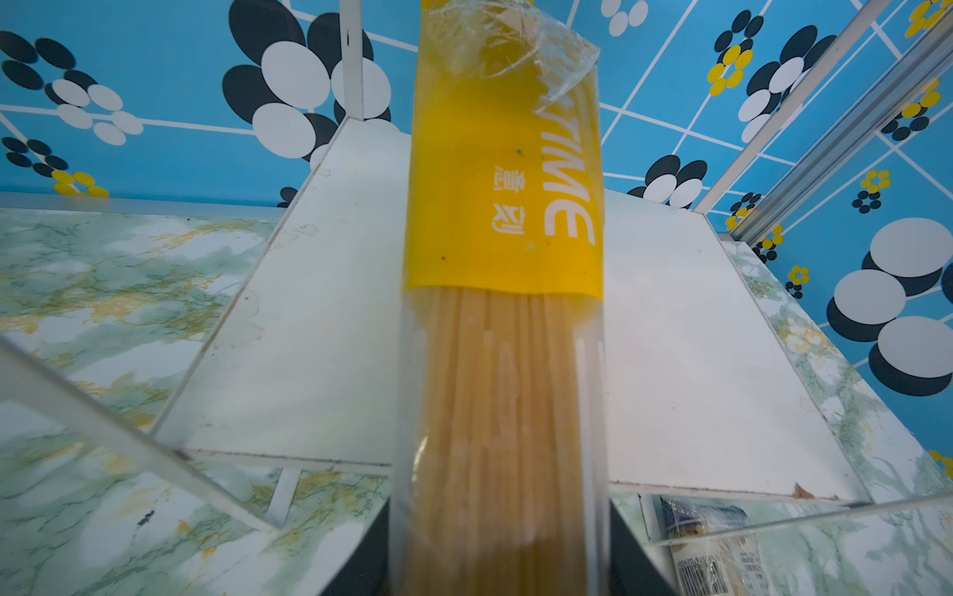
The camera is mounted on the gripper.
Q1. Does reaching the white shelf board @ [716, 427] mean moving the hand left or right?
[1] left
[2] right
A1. 2

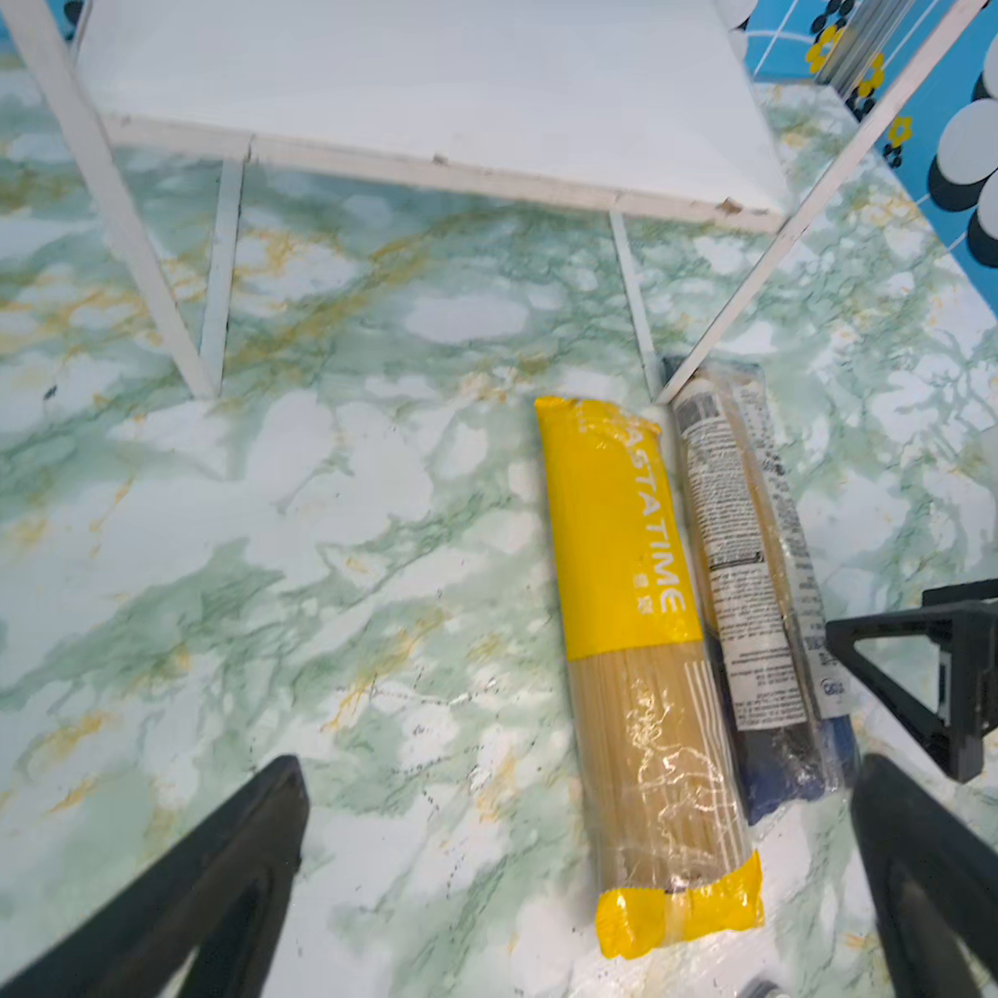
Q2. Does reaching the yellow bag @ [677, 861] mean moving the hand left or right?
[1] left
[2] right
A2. 2

